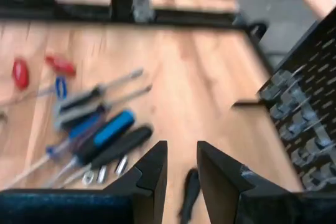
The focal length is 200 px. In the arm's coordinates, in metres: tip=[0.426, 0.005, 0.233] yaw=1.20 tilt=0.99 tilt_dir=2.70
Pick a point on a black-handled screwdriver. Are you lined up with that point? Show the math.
Black-handled screwdriver: at (189, 186)
Spot straight below the gripper: (152, 217)
Gap right in the picture ≈ 0.055 m
Gap up in the picture ≈ 0.044 m
Picture right, in the arm's axes = (cos(yaw), sin(yaw)) = (cos(1.20), sin(1.20)) = (0.362, 0.932)
Picture up, in the arm's axes = (-sin(yaw), cos(yaw)) = (-0.932, 0.362)
Move = gap right × picture right + gap up × picture up = 0.055 × (0.362, 0.932) + 0.044 × (-0.932, 0.362) = (-0.021, 0.067) m
Goal = tip + move = (0.426, 0.005) + (-0.021, 0.067) = (0.405, 0.072) m
Length of the move = √((-0.021)² + 0.067²) = 0.070 m
Lined up (within 0.02 m)? 0.070 ≥ 0.02, so no
